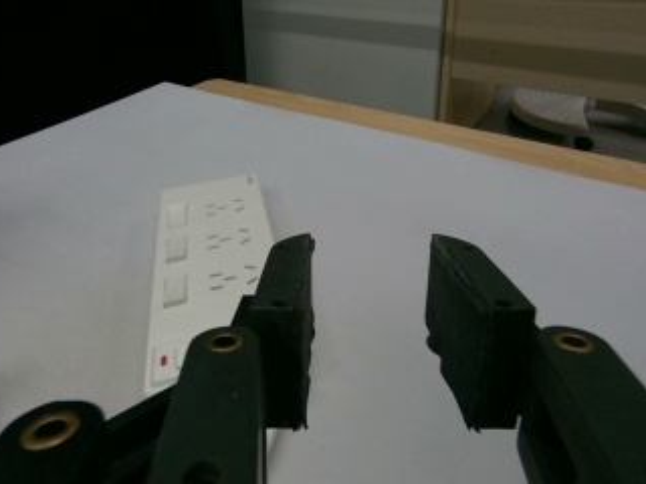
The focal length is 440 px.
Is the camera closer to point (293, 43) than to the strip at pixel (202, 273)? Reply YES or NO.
NO
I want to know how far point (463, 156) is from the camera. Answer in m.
0.451 metres
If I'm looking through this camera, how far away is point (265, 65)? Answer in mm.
1914 millimetres
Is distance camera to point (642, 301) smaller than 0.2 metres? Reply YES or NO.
NO
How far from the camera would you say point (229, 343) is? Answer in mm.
71 millimetres
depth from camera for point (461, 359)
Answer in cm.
8.1 centimetres
